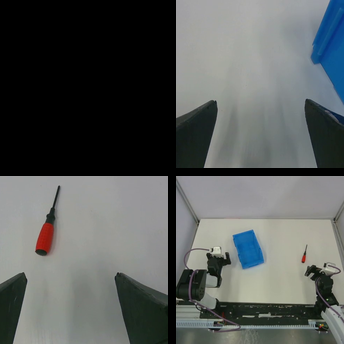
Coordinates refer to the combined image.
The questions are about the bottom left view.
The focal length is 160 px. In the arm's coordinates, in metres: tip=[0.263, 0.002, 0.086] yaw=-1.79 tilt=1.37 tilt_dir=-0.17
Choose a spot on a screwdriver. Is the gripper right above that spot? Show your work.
Screwdriver: pixel (46, 232)
Where the gripper would land: (83, 295)
Error right in the picture ≈ -0.056 m
Error up in the picture ≈ 0.102 m
Picture right, in the arm's axes = (cos(yaw), sin(yaw)) = (cos(-1.79), sin(-1.79)) = (-0.217, -0.976)
Picture up, in the arm's axes = (-sin(yaw), cos(yaw)) = (0.976, -0.217)
Move = error right × picture right + error up × picture up = -0.056 × (-0.217, -0.976) + 0.102 × (0.976, -0.217) = (0.112, 0.033) m
New position = tip + move = (0.263, 0.002) + (0.112, 0.033) = (0.375, 0.035) m
Distance to move = √(0.112² + 0.033²) = 0.117 m
Lined up (within 0.02 m)? 0.117 ≥ 0.02, so no
